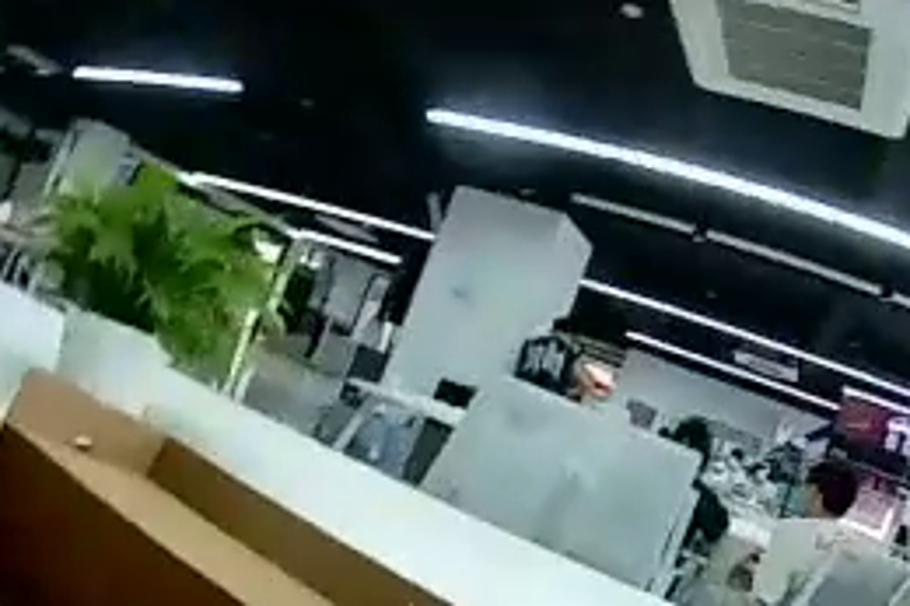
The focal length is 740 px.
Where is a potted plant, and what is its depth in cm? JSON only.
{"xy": [162, 274], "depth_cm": 88.5}
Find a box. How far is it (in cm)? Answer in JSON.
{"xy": [36, 579], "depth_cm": 38.1}
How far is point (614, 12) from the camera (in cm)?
277.4
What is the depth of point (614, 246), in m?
5.289
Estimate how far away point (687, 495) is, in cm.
119.6
